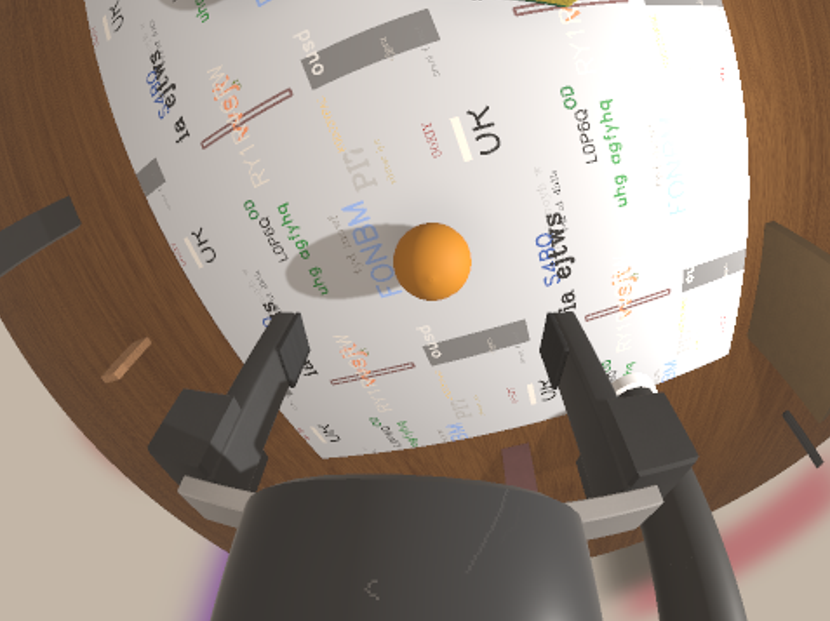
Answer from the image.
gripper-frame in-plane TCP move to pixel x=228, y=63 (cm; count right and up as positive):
[-19, 14]
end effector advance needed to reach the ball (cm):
13
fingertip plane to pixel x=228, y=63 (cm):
20
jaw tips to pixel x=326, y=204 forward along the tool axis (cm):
20
